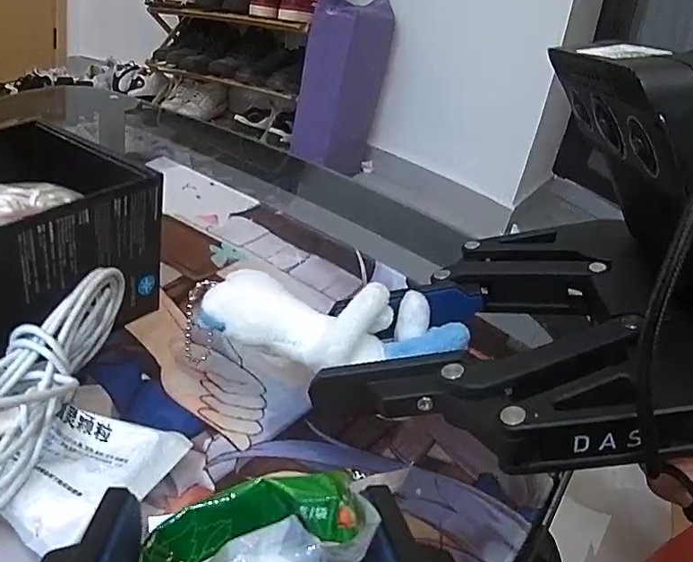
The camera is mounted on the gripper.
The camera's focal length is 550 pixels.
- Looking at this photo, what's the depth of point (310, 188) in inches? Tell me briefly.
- Maybe 17.8 in.
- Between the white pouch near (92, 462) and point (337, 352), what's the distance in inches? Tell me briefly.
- approx 3.7 in
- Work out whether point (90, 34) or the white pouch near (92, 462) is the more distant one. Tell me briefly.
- Point (90, 34), by depth.
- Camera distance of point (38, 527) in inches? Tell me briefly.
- About 5.5 in from the camera.
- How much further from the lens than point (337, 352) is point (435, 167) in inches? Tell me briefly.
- About 59.1 in.
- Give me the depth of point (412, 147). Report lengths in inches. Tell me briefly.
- 66.7 in from the camera.
